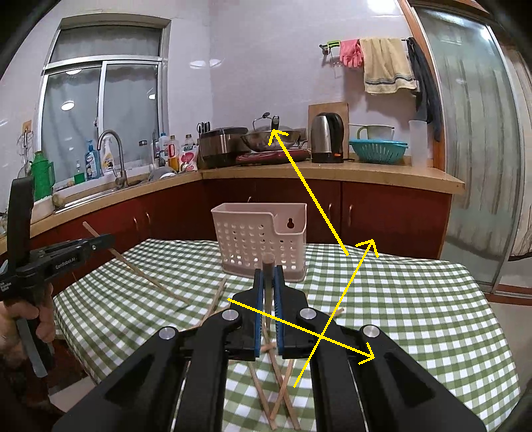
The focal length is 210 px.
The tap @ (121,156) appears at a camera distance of 39 inches.
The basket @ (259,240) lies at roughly 15 inches from the camera.
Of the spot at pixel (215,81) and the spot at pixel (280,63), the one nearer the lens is the spot at pixel (280,63).
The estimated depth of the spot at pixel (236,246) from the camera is 16 inches.
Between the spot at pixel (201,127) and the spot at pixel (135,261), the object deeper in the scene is the spot at pixel (201,127).
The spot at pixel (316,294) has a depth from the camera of 14 inches.
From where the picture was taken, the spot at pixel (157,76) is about 48 inches away.
